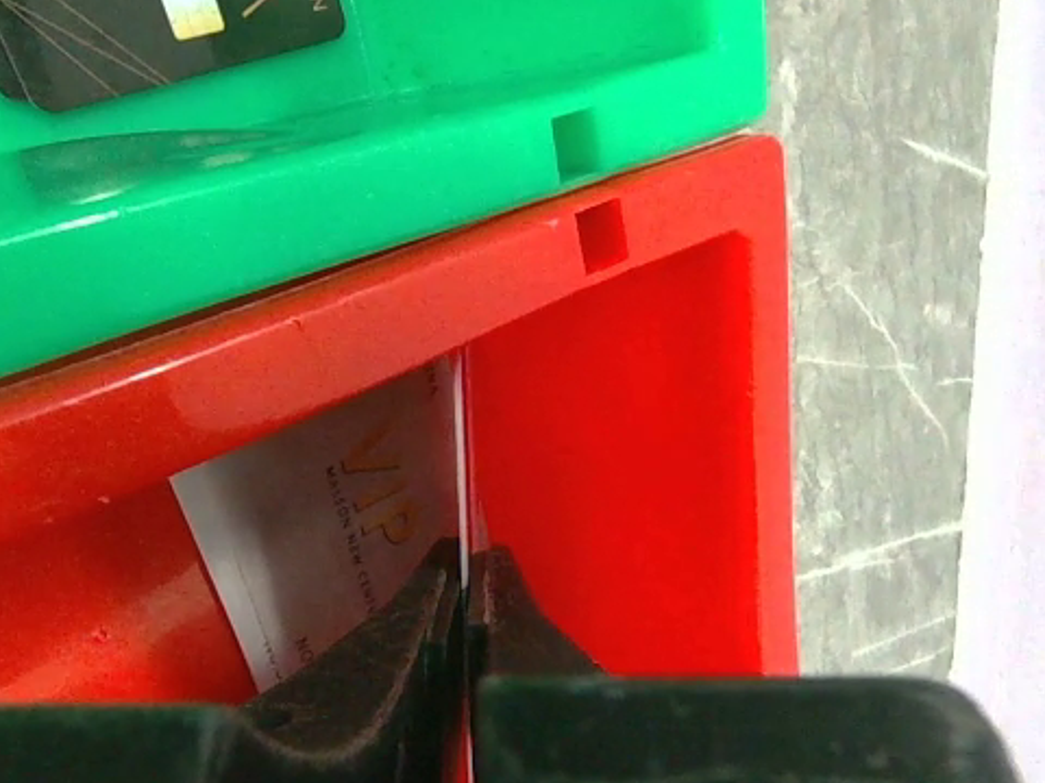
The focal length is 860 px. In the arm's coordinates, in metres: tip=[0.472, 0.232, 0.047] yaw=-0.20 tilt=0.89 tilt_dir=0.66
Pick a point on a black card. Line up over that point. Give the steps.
Black card: at (79, 22)
Going straight down, the gripper lands at: (390, 505)
Gap right in the image ≈ -0.050 m
Gap up in the image ≈ 0.083 m
Image right, in the arm's axes = (cos(yaw), sin(yaw)) = (cos(-0.20), sin(-0.20)) = (0.980, -0.199)
Image up, in the arm's axes = (-sin(yaw), cos(yaw)) = (0.199, 0.980)
Move = gap right × image right + gap up × image up = -0.050 × (0.980, -0.199) + 0.083 × (0.199, 0.980) = (-0.032, 0.091) m
New position = tip + move = (0.472, 0.232) + (-0.032, 0.091) = (0.440, 0.323) m
Length of the move = √((-0.032)² + 0.091²) = 0.096 m
Lined up to begin with (within 0.02 m)? 0.096 ≥ 0.02, so no
